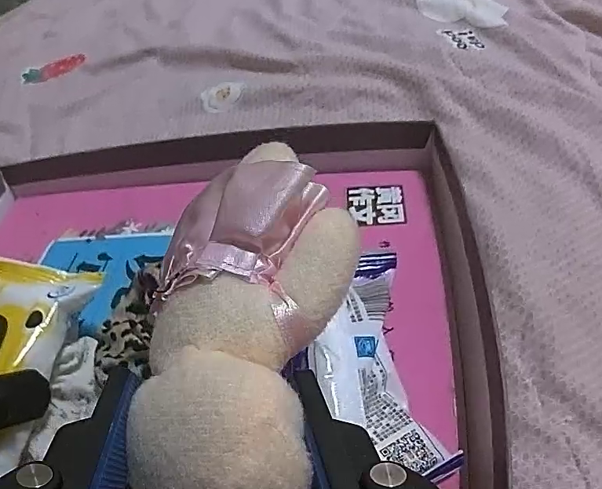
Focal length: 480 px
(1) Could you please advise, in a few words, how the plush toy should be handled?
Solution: Grip its soft body gently.
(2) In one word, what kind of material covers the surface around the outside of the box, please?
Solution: Fabric
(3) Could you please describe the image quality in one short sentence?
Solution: The image is somewhat soft and grainy, but the main objects are still recognisable.
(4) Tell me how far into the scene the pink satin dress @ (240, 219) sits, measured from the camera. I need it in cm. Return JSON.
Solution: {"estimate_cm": 11.6}
